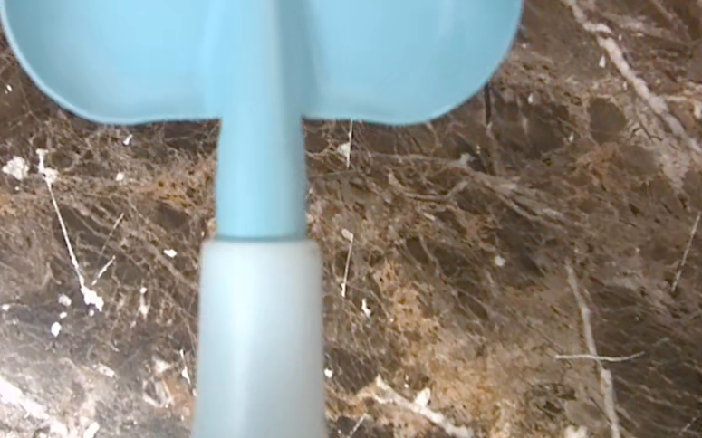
Question: Is it the case that the point at (476, 311) is closer to the camera than the point at (312, 61)?
(A) Yes
(B) No
Answer: B

Question: Is the point at (43, 183) more than 51 cm from where the picture was taken?
(A) Yes
(B) No
Answer: B

Question: Next, the distance between the point at (60, 277) and the point at (476, 311).
(A) 16.4 cm
(B) 3.6 cm
(C) 7.6 cm
(D) 35.1 cm
Answer: A

Question: How far is it from the point at (85, 396) over to the point at (661, 293)?
(A) 23.1 cm
(B) 12.3 cm
Answer: A

